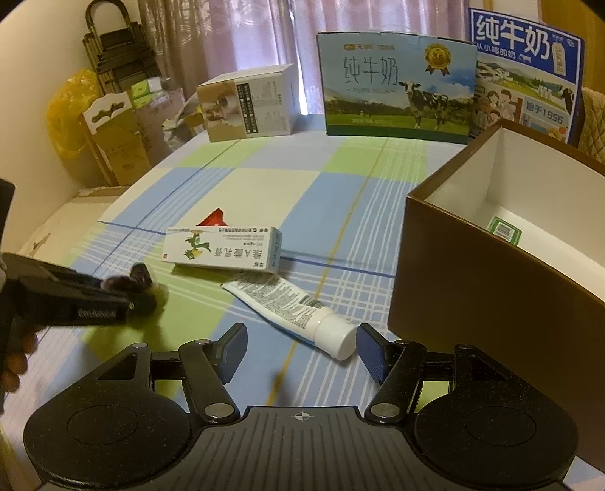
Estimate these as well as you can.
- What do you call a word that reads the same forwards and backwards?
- A palindrome
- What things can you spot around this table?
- A tube, several boxes, a yellow bag, a folded stool, curtains and black grippers
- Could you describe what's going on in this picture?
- A black gripper reaches over a table covered with a plaid cloth, where a white tube and a small printed carton lie near a big open box. Another black device pokes in from the left, close to a small dark object. Printed cartons stand at the back, in front of pale curtains.
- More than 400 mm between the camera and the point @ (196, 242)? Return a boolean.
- False
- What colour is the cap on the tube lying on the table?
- White
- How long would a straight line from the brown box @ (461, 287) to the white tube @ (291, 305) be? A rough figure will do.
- 130 mm
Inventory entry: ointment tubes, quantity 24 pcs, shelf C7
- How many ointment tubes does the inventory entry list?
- 24 pcs
